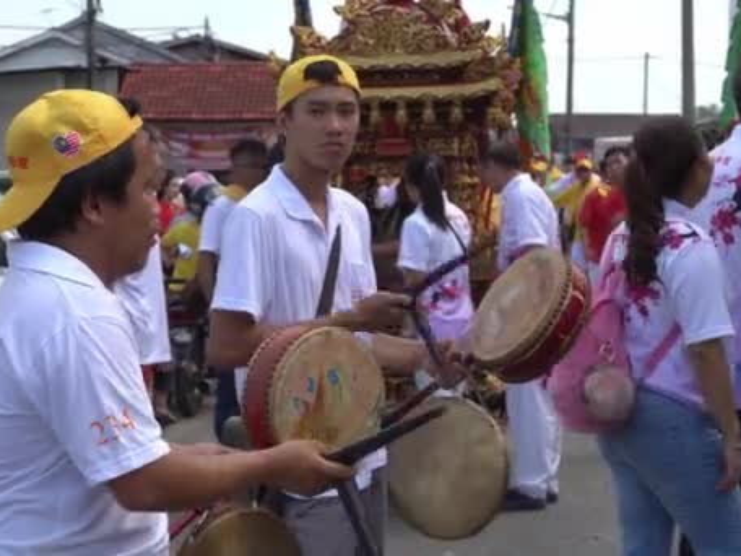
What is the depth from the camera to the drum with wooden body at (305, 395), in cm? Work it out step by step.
Edge pixels: (244, 387), (385, 387)
Actual span parallel to the image plane ≈ 31.0 cm
Span in the image = 385 - 244 = 141 px
Focal length ≈ 1400 px
Distance = focal length × actual span / span in the image = 1400 × 31.0 / 141 = 307.8 cm
